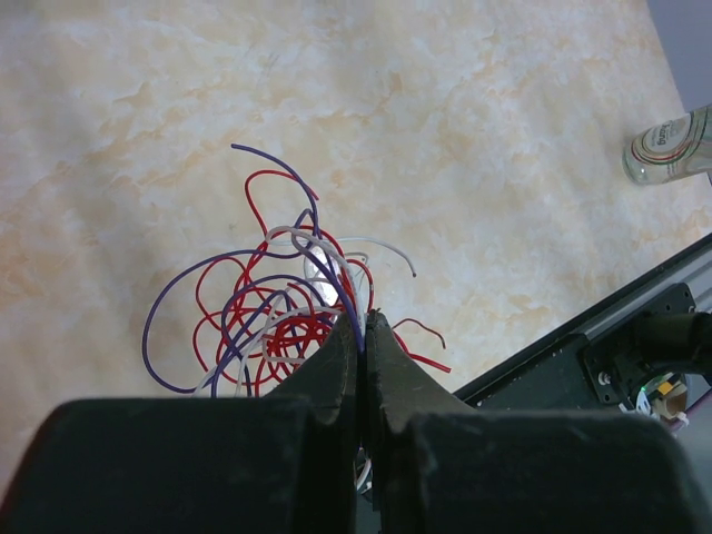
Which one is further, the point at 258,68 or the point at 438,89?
the point at 438,89

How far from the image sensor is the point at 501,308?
0.413m

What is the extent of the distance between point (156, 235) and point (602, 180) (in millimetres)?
466

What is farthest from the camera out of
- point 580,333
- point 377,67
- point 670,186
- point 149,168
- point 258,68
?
point 670,186

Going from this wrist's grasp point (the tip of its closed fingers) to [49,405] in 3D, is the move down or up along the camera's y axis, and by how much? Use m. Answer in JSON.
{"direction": "down", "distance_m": 0.066}

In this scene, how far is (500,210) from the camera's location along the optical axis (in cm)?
42.7

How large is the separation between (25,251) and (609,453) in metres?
0.330

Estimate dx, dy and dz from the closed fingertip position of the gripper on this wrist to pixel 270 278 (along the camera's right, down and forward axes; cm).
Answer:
(-6.4, -1.1, 15.5)

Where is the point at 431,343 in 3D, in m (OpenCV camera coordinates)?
(0.060, 0.066, 0.379)

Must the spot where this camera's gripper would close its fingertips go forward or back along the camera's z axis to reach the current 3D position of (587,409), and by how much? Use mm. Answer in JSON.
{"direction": "back", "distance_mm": 116}

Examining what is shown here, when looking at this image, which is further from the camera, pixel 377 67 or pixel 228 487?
pixel 377 67

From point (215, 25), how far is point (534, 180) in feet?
1.083

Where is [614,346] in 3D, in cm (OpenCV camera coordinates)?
(26.5, 8.3, 45.2)

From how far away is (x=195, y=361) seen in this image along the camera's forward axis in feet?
0.987

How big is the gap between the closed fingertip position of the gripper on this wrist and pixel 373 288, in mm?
205

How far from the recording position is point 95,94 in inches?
11.61

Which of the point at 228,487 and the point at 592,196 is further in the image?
the point at 592,196

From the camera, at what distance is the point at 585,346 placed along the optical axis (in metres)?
0.445

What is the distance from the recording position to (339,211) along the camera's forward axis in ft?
1.175

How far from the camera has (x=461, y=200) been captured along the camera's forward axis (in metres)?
0.409

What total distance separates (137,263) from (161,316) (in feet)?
0.131

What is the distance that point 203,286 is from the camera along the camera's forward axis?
0.309 m

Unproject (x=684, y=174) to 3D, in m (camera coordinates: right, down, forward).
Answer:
(0.350, -0.101, 0.465)

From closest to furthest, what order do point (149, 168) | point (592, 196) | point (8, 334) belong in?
point (8, 334)
point (149, 168)
point (592, 196)

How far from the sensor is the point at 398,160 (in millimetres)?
387

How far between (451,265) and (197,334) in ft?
0.730

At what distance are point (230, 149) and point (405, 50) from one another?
0.195 m
